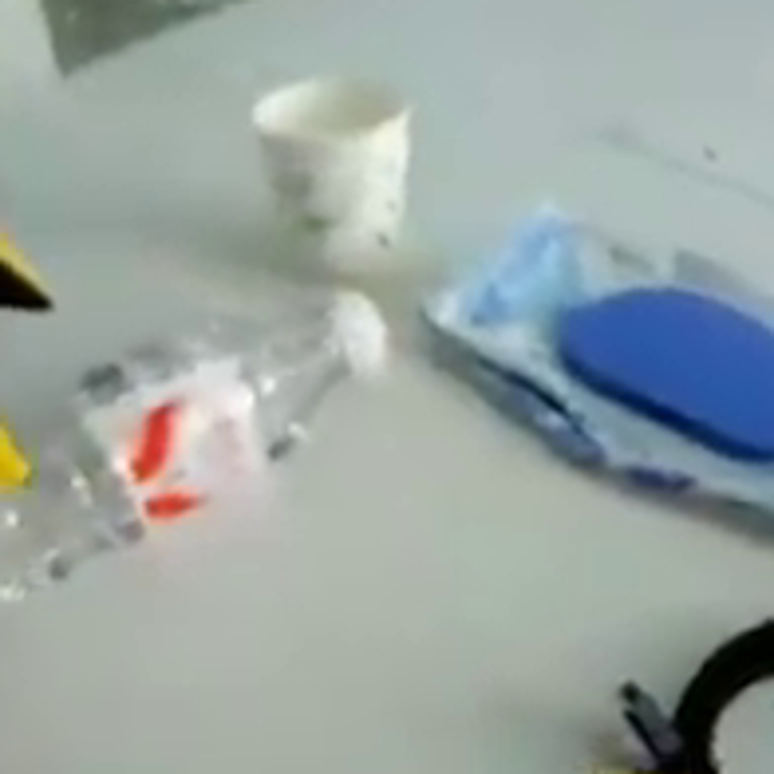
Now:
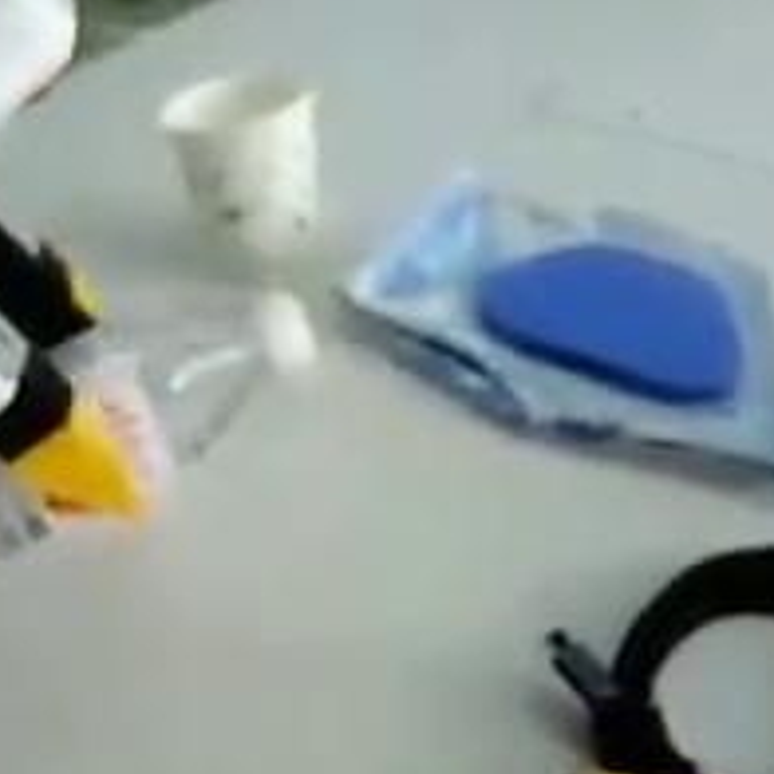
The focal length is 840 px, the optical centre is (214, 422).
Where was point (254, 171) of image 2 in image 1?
[344, 184]
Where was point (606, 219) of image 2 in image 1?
[684, 264]
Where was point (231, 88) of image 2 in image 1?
[322, 95]
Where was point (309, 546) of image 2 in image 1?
[389, 576]
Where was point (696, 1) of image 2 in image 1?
[761, 35]
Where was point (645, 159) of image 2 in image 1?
[717, 201]
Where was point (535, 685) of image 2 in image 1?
[602, 732]
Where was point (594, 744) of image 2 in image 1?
out of view
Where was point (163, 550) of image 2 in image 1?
[241, 568]
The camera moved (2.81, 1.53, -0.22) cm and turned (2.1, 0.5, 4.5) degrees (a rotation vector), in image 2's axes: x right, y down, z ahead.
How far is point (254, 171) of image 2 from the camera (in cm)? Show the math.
Match in image 1: (344, 184)
Lens distortion: too large to triangulate
Estimated depth: about 35.3 cm
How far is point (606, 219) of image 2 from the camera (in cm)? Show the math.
Match in image 1: (684, 264)
Lens distortion: too large to triangulate
Estimated depth: about 33.8 cm
